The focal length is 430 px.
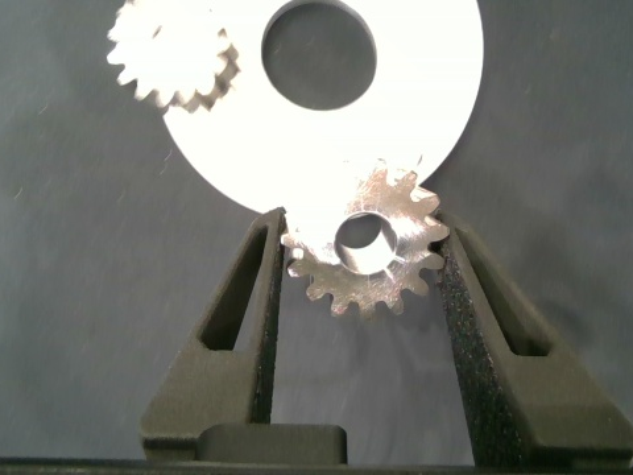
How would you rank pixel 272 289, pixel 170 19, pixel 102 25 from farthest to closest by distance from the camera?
pixel 102 25
pixel 170 19
pixel 272 289

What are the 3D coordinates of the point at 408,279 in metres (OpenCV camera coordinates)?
(0.023, 0.010, 0.107)

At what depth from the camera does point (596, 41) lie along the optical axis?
0.628 ft

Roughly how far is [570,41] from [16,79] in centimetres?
24.6

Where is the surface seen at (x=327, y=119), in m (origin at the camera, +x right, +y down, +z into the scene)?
(0.005, -0.051, 0.185)

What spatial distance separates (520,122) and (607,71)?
47 millimetres

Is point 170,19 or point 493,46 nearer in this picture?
point 170,19

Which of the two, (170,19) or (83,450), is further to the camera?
(83,450)

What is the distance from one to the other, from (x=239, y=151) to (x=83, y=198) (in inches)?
2.84

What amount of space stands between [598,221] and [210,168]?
7.08 inches

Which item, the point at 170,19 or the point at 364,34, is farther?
the point at 364,34

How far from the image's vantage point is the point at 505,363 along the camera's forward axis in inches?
2.95

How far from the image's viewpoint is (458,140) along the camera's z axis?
0.192m

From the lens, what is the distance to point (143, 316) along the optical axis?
0.634 ft

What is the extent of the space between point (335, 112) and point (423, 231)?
9.8cm

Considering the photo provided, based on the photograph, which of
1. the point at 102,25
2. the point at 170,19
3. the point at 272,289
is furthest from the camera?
the point at 102,25

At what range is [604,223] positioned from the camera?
198mm

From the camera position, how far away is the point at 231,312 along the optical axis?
0.089 meters

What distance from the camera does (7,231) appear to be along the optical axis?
18.9 cm

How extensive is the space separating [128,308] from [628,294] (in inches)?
9.20

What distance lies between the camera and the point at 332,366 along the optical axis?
0.198 meters

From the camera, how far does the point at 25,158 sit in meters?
0.187

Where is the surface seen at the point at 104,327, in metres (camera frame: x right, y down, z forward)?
(-0.095, 0.041, 0.193)
